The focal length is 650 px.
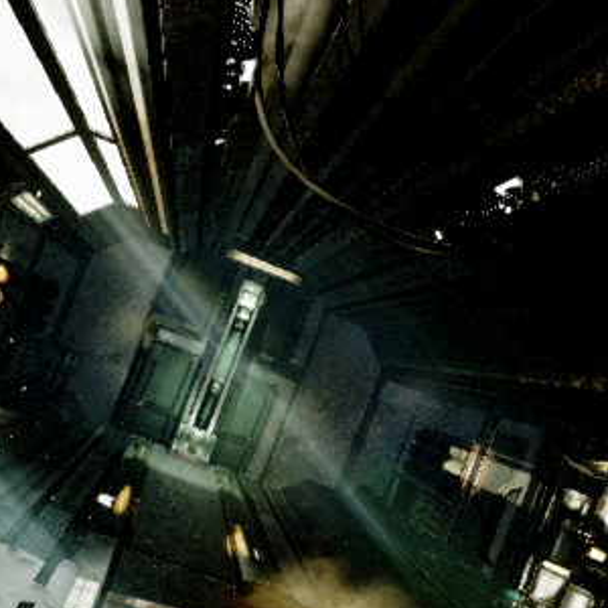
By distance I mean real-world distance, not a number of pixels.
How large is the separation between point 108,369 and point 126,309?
1.37 m

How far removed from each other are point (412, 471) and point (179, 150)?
938cm

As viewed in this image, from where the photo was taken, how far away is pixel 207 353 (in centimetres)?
1405

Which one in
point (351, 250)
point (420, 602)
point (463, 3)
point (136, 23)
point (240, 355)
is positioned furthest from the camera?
point (240, 355)

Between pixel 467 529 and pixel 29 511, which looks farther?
pixel 467 529

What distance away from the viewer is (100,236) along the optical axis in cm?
1231

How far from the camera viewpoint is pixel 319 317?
1455 centimetres

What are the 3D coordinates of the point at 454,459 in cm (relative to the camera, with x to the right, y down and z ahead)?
(286, 302, 1252)

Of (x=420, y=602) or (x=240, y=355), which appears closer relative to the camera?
(x=420, y=602)

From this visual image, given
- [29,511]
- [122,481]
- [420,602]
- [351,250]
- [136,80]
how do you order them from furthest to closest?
1. [351,250]
2. [122,481]
3. [420,602]
4. [29,511]
5. [136,80]

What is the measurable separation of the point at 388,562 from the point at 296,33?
7144mm

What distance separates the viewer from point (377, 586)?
8183 millimetres

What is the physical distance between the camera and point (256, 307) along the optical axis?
45.4 ft

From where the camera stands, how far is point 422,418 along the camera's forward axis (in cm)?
1425

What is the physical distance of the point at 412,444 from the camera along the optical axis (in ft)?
47.8

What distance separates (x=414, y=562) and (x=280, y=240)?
19.7 feet

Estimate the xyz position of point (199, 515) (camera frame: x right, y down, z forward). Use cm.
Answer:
(-157, 316, 930)

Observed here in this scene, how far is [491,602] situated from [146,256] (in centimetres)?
937

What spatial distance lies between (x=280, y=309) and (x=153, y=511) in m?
6.66

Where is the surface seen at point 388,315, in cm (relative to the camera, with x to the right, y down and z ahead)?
(144, 24, 1158)

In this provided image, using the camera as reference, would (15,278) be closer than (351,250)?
Yes

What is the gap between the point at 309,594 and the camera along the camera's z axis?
7.61m

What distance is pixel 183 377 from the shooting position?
14.0m
